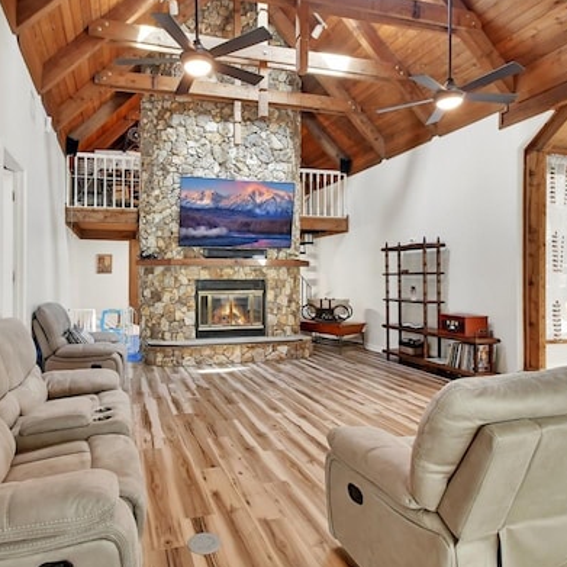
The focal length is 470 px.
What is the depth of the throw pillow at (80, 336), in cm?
498.6
